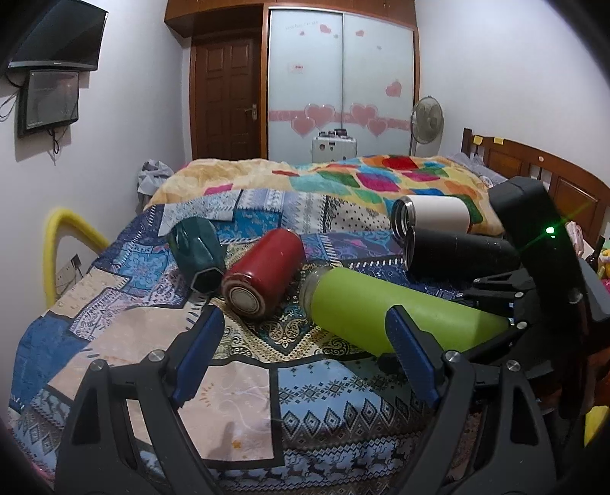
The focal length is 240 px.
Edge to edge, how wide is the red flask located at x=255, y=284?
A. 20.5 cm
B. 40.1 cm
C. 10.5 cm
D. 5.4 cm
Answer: D. 5.4 cm
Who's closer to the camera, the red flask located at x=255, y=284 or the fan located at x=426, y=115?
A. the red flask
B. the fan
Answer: A. the red flask
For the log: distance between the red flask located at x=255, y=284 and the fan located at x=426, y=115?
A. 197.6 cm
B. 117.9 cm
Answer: A. 197.6 cm
